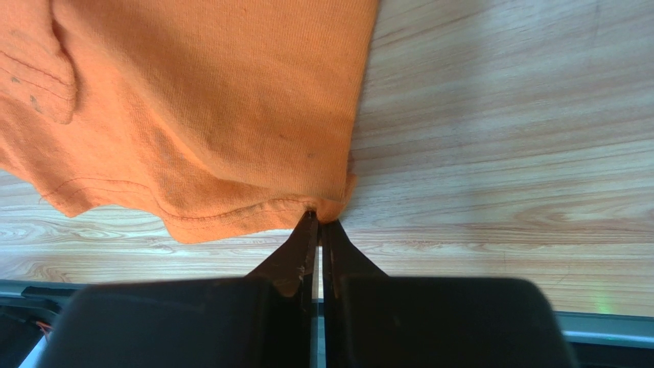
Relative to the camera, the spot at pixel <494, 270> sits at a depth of 150 millimetres.
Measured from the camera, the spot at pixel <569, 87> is 86 millimetres away.
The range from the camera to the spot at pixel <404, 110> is 102 millimetres.
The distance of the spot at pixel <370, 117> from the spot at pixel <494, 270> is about 98 millimetres.
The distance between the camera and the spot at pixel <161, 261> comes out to 229 millimetres.
